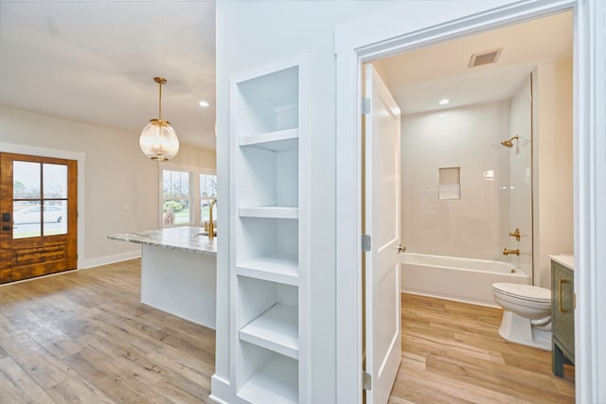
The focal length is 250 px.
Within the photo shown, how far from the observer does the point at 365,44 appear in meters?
1.15

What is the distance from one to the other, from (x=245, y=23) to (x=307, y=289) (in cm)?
155

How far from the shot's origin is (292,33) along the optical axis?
1.33m

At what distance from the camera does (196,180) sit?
6.47m

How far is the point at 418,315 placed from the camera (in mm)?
2711

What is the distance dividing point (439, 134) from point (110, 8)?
395cm

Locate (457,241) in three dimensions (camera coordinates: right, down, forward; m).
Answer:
(2.23, 0.57, 3.63)

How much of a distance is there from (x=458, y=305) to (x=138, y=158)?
20.2 ft

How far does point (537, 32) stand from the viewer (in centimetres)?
194

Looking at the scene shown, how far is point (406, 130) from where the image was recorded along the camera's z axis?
3.96 m

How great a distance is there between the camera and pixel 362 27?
116cm

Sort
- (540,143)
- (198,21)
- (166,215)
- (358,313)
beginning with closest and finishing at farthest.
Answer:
1. (358,313)
2. (198,21)
3. (540,143)
4. (166,215)

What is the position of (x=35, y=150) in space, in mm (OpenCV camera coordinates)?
(-4167, -796, 3926)

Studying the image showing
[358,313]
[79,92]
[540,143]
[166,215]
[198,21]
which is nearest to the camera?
[358,313]

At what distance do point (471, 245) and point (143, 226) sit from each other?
6.09 m

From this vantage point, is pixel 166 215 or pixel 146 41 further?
pixel 166 215

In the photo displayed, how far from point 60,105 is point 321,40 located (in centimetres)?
435

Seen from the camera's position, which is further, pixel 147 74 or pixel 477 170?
pixel 477 170

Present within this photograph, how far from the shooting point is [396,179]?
1841 mm

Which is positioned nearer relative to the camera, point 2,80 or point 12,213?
point 2,80

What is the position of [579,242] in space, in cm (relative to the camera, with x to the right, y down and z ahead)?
(96, 14, 88)

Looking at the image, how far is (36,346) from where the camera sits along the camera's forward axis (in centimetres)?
214

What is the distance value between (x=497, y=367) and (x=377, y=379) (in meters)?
1.20
